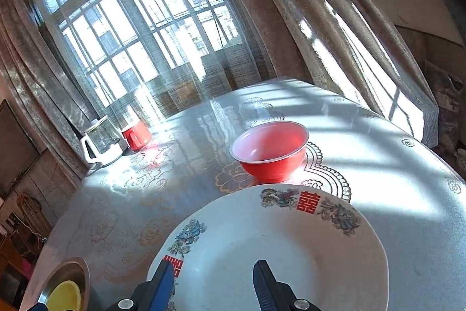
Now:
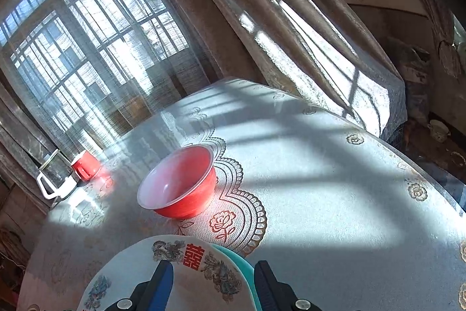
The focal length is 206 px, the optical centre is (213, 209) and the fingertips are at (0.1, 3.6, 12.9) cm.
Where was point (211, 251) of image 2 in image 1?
[328, 197]
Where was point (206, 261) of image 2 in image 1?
[322, 204]
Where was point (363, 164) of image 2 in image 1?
[415, 162]
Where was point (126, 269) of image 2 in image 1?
[226, 213]
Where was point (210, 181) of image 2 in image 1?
[303, 151]
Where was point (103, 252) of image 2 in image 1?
[167, 211]
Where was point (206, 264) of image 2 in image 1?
[323, 207]
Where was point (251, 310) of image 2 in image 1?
[375, 240]
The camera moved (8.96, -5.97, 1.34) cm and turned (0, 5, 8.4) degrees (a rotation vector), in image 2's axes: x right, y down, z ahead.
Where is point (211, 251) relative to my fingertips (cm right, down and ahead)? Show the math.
In image 1: (328, 197)
Lens distortion: too large to triangulate
Estimated depth ≈ 16.4 cm
Right of the camera = (x - centre x) × depth / focal length = (211 - 213) × 16.4 / 206 = -0.2 cm
Down from the camera = (y - centre y) × depth / focal length = (251 - 209) × 16.4 / 206 = 3.3 cm
From the fingertips = (right, down, depth) - fingertips = (-0.2, 3.3, 16.4) - (0.1, 3.6, 12.9) = (-0.3, -0.3, 3.5) cm
Would the fingertips close on that exact spot? no
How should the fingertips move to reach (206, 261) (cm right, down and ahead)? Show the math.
In image 1: (322, 204)
Lens distortion: too large to triangulate
Estimated depth ≈ 16.5 cm
Right of the camera = (x - centre x) × depth / focal length = (206 - 213) × 16.5 / 206 = -0.6 cm
Down from the camera = (y - centre y) × depth / focal length = (261 - 209) × 16.5 / 206 = 4.2 cm
From the fingertips = (right, down, depth) - fingertips = (-0.6, 4.2, 16.5) - (0.1, 3.6, 12.9) = (-0.7, 0.6, 3.6) cm
Would the fingertips close on that exact spot? no
